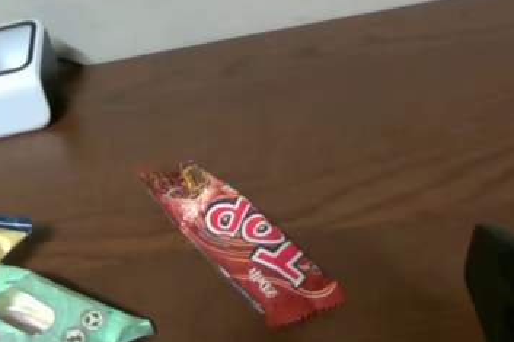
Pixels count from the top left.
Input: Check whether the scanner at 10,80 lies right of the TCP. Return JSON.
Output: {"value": false}
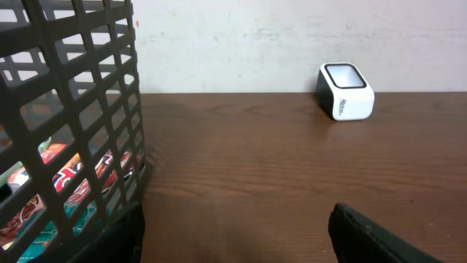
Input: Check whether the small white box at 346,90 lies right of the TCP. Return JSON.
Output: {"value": true}
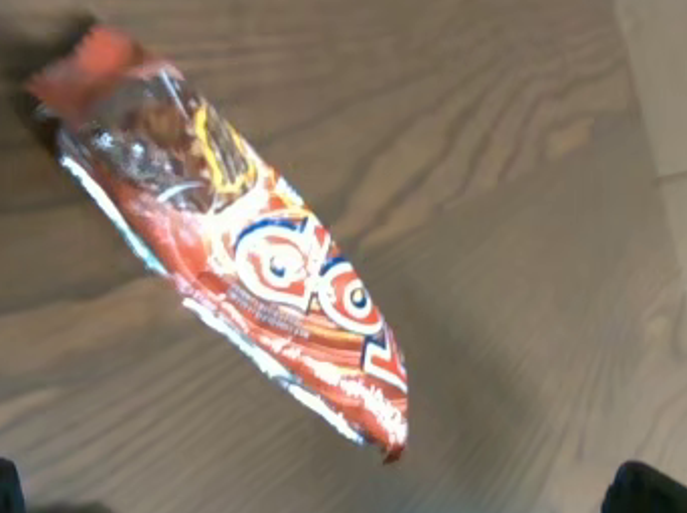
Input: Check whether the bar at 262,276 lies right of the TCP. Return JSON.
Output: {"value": false}
